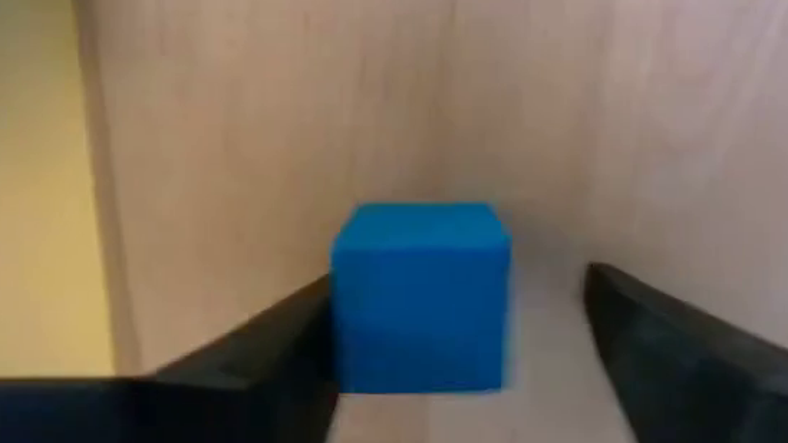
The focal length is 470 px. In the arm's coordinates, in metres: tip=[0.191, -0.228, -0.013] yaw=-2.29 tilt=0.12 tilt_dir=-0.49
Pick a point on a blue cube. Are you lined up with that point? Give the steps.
Blue cube: pixel (421, 294)
Where the gripper would land: (478, 288)
Offset right in the image ≈ -0.011 m
Offset up in the image ≈ 0.011 m
Image right, in the arm's axes = (cos(yaw), sin(yaw)) = (cos(-2.29), sin(-2.29)) = (-0.659, -0.752)
Image up, in the arm's axes = (-sin(yaw), cos(yaw)) = (0.752, -0.659)
Move = offset right × image right + offset up × image up = -0.011 × (-0.659, -0.752) + 0.011 × (0.752, -0.659) = (0.016, 0.001) m
Target = tip + move = (0.191, -0.228) + (0.016, 0.001) = (0.207, -0.227) m
Length of the move = √(0.016² + 0.001²) = 0.016 m
Lined up (within 0.02 m)? 0.016 < 0.02, so yes
